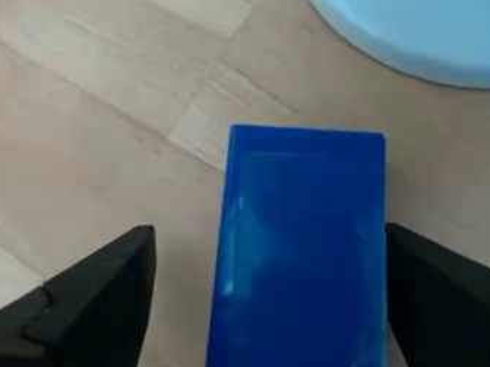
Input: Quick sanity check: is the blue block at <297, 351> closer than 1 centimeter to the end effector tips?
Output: No.
